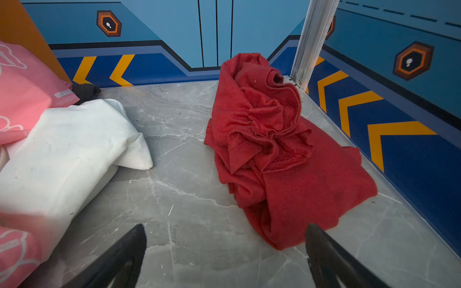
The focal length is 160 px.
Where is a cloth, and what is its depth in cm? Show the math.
Location: (296, 180)
Edges: (219, 76), (334, 225)
Size in pixels = sqrt((334 - 219)^2 + (225 - 76)^2) = 188 px
Physical size: about 20.2 cm
Distance = focal length * physical size / size in pixels = 160 * 20.2 / 188 = 17.2 cm
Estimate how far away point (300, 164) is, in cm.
17.4
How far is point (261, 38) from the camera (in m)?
0.399
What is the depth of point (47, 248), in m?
0.140
